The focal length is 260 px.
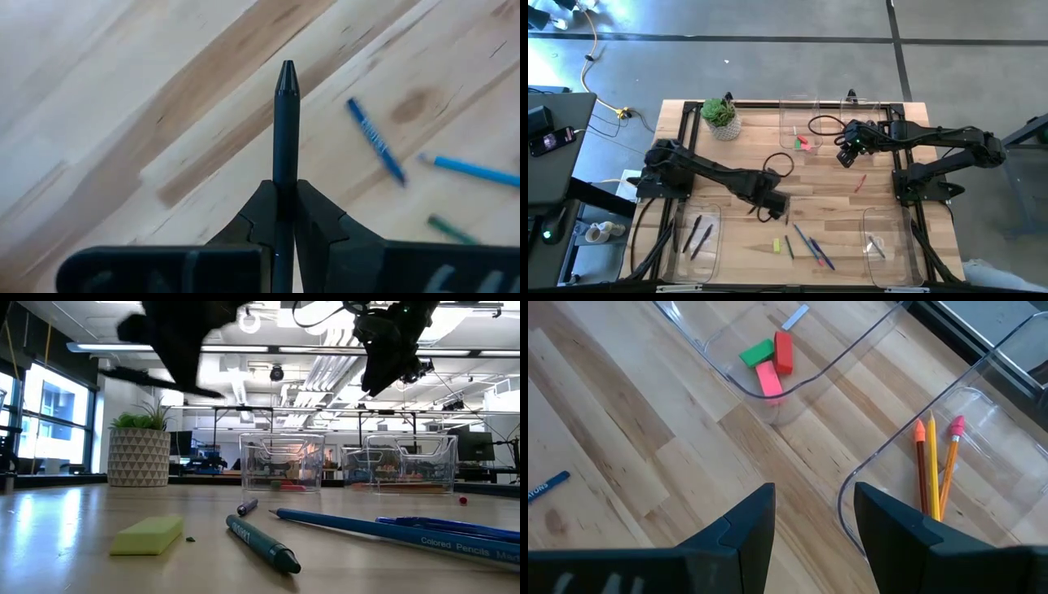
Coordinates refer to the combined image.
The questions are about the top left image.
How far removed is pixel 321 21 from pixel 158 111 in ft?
0.531

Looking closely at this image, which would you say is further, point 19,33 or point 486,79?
point 19,33

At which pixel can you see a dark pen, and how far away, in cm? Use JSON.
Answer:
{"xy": [283, 139], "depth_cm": 9.6}

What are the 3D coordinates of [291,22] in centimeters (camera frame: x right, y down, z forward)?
(2.5, -10.8, 22.3)

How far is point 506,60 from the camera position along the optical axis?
21.6 cm

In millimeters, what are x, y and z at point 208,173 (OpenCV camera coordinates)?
(-48, 22, 238)

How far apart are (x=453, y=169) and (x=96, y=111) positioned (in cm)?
32.0

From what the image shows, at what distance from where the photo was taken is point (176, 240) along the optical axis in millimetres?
245

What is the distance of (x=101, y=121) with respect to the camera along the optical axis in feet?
0.788

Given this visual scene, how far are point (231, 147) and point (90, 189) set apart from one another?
141 millimetres

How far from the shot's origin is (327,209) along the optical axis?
79 millimetres

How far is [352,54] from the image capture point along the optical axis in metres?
0.223

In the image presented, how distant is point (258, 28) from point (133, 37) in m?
0.112

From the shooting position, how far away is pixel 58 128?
0.243 meters

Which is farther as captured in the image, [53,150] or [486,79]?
[53,150]

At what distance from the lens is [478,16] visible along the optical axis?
21.4cm

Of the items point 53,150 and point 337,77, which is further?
point 53,150

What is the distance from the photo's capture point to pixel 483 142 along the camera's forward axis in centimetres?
22.2
